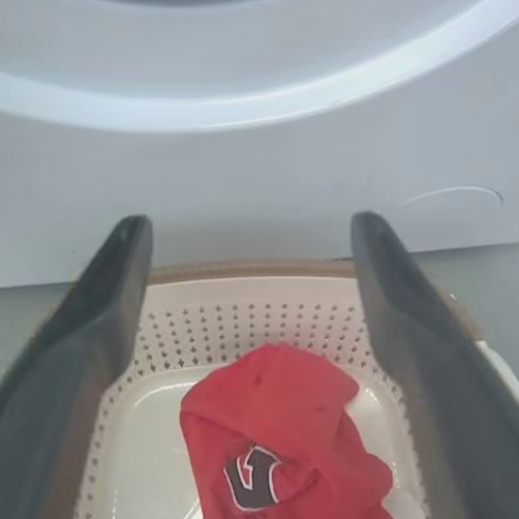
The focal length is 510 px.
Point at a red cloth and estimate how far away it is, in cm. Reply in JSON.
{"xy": [292, 480], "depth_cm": 32.0}
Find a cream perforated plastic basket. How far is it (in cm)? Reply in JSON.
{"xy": [222, 309], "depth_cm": 38.7}
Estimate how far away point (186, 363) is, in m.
0.45
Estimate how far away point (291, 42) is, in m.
0.30
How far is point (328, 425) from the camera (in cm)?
33.4
